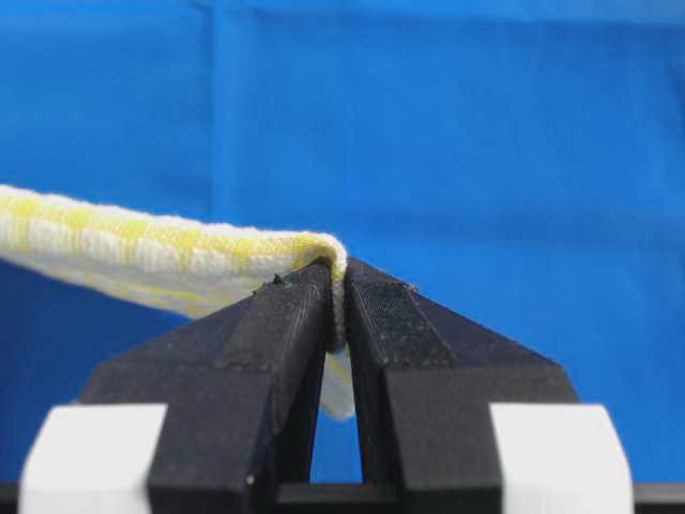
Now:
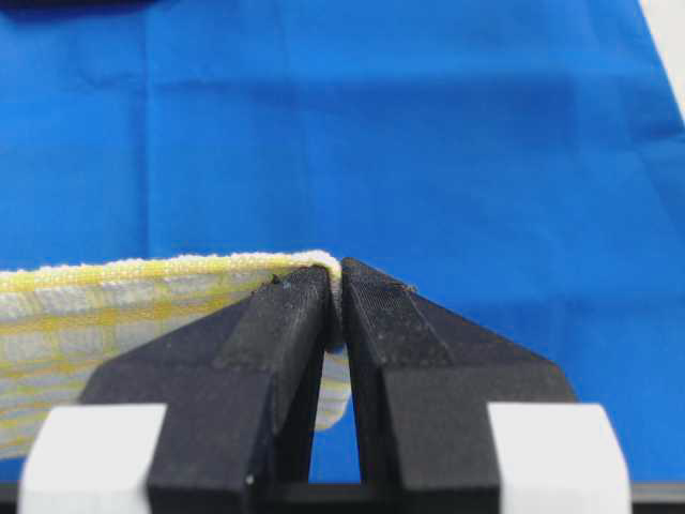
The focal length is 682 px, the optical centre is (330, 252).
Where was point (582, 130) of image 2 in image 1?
out of view
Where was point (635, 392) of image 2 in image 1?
[605, 105]
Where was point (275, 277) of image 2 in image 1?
moved
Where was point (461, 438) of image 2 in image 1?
on the gripper
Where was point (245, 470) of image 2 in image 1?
on the gripper
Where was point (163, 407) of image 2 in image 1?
on the gripper
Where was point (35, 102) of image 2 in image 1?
out of view
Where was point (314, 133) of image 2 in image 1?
out of view
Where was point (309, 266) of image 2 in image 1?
moved
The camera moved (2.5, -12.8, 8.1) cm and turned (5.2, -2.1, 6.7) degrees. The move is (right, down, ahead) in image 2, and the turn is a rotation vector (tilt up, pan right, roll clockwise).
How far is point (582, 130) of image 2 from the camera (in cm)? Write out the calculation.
Match in image 1: out of view, so can't triangulate
Depth ≈ 36.7 cm
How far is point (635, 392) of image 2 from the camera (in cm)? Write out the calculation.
Match in image 1: (605, 105)
Lens distortion: small
With the camera's turn undone = (605, 105) rotated by (-5.2, 2.1, -6.7) degrees = (614, 135)
Shift in y = 135 − 392 = -257 px
Pixels from centre = 135 − 252 = -117 px
Depth = (focal length × move down − pixels from centre × move ahead) / shift = (682 × (-12.8) − (-117) × 8.1) / (-257) = (-8729.6 − (-947.7)) / (-257) = -7781.9 / (-257) = 30.3 cm
